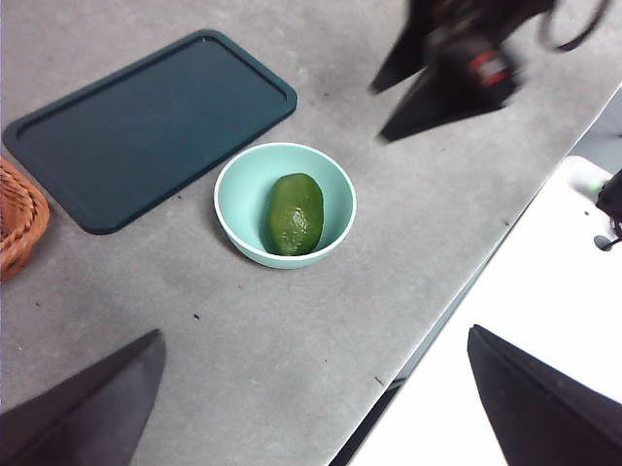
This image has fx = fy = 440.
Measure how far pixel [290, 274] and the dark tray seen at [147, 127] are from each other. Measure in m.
0.219 m.
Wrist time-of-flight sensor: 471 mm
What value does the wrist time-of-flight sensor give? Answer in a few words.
471 mm
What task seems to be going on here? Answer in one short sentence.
The robot seems to be picking up or placing a green item at a bowl.
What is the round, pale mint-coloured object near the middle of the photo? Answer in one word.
Bowl
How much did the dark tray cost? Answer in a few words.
Can't tell from the photo.
